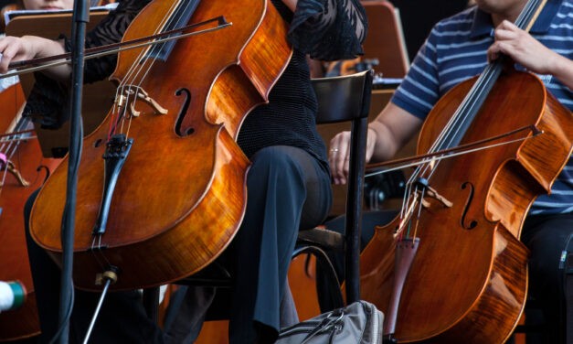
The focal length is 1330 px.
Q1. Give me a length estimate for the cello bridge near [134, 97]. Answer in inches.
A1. The length of the cello bridge near [134, 97] is about 4.1 inches.

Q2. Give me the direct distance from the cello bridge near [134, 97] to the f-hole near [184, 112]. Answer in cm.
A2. The cello bridge near [134, 97] and the f-hole near [184, 112] are 11.9 centimetres apart.

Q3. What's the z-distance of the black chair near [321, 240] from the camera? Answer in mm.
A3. The z-distance from the camera to the black chair near [321, 240] is 2968 millimetres.

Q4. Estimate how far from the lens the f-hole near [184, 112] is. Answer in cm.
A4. The range from the camera to the f-hole near [184, 112] is 267.3 centimetres.

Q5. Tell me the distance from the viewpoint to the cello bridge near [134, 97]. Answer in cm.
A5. The cello bridge near [134, 97] lies at roughly 272.0 centimetres from the camera.

